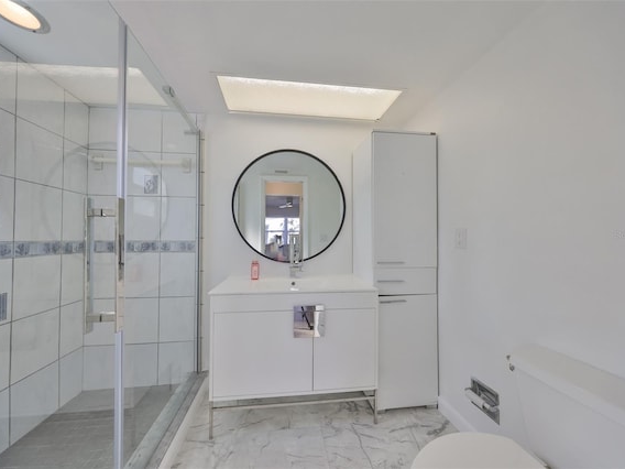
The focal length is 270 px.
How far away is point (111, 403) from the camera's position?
130 centimetres

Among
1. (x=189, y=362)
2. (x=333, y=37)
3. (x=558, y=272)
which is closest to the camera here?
(x=558, y=272)

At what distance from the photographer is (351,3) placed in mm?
1069

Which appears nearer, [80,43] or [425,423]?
[80,43]

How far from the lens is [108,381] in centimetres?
137

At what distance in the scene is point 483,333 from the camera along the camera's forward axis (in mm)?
1403

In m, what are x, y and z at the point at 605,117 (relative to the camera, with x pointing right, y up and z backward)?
(0.95, 0.38, -0.91)

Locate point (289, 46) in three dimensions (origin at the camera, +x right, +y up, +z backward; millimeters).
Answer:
(-115, 927, -1310)

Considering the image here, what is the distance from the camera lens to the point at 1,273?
1.10 metres

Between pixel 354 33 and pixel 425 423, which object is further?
pixel 425 423

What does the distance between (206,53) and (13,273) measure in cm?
139

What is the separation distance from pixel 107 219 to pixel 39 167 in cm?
45

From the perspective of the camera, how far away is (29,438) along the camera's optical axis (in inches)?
47.7

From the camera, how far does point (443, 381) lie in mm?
1692

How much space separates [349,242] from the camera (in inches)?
84.4

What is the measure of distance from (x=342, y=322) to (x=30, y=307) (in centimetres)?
161

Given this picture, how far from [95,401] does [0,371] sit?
1.50 feet

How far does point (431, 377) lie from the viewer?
172 cm

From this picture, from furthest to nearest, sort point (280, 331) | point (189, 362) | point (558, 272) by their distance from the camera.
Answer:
point (189, 362), point (280, 331), point (558, 272)

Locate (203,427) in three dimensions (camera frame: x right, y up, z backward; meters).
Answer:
(-0.65, -1.13, -1.54)

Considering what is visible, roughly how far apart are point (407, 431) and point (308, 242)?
1.32m

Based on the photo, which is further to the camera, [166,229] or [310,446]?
[166,229]

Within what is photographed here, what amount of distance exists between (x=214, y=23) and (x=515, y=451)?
1.96 m
